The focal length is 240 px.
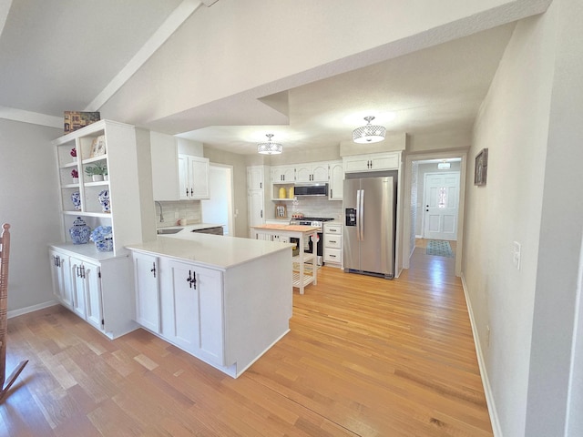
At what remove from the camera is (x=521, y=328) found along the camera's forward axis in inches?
42.8

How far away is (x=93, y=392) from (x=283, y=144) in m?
4.21

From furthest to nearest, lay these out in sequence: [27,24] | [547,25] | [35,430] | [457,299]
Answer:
[457,299]
[27,24]
[35,430]
[547,25]

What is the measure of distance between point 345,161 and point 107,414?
429 centimetres

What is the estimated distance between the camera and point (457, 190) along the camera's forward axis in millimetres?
7098

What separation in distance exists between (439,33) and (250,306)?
6.70 ft

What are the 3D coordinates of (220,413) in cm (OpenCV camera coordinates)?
(-46, 126, 155)

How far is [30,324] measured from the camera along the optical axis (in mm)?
2627

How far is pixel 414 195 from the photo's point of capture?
538cm

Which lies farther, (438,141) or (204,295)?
(438,141)

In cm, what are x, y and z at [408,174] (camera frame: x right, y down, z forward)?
(212, -80, 434)

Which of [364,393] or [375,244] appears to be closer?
[364,393]

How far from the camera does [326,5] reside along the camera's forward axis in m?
1.27

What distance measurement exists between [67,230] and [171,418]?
2.94m

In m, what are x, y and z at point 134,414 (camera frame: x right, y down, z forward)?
(-1.01, 1.26, 1.54)

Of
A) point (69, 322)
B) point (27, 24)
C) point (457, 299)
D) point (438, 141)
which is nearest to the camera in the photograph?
point (27, 24)

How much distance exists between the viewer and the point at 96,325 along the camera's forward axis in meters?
2.41

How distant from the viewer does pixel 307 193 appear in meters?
5.02

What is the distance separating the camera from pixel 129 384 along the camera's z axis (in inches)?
70.2

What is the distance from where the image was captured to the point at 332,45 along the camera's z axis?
126cm

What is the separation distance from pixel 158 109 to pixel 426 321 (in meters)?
3.47

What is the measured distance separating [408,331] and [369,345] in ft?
1.68

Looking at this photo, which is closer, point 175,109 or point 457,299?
point 175,109
